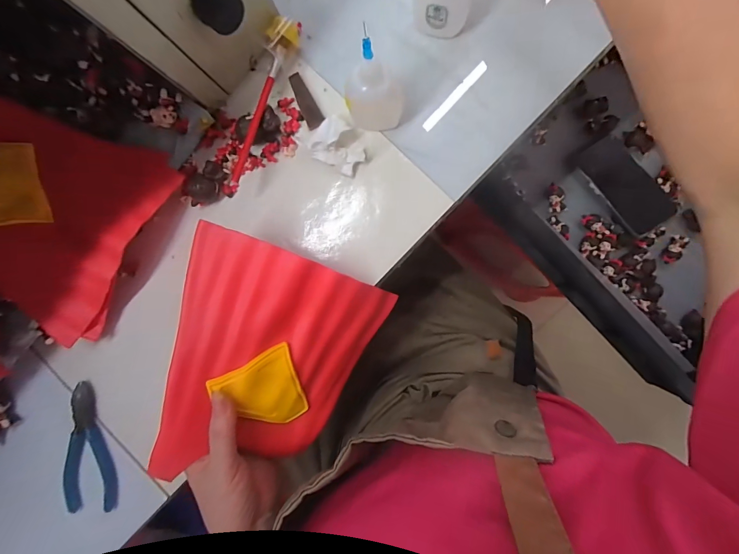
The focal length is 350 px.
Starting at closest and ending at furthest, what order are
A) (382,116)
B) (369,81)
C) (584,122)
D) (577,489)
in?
1. (577,489)
2. (369,81)
3. (382,116)
4. (584,122)

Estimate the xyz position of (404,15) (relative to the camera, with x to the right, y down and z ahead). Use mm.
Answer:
(31, -233, 316)

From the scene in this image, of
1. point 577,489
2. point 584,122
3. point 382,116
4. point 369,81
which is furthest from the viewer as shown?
point 584,122

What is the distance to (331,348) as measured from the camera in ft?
1.04

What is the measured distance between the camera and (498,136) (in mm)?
308

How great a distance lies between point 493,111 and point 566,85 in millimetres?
62

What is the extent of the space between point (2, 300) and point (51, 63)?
0.709 ft

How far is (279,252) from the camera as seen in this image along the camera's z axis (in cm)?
27.9

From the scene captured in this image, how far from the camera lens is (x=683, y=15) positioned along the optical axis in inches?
7.73

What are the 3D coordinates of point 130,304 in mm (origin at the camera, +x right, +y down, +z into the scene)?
(-235, 27, 349)

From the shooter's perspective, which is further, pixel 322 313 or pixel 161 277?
pixel 161 277

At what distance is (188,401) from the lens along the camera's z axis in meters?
0.28

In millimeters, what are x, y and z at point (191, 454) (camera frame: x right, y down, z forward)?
(-146, 145, 291)

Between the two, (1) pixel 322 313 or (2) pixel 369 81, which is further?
(1) pixel 322 313

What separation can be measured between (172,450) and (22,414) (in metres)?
0.21

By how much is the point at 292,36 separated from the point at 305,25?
30mm

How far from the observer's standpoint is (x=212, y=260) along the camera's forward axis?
276mm

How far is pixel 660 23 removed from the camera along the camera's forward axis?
0.21 m

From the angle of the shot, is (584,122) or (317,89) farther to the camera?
(584,122)

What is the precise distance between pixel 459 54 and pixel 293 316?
26.6 centimetres

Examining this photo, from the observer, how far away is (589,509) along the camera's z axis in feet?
0.57

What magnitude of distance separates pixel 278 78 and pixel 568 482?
14.61 inches

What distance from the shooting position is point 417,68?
1.016 ft
